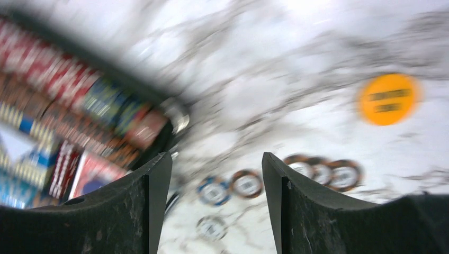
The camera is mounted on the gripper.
Projected onto the approach axis, the distance from the fingertips to the orange disc comes to 0.071 m.
In this image, the orange disc sits on the gripper's right.
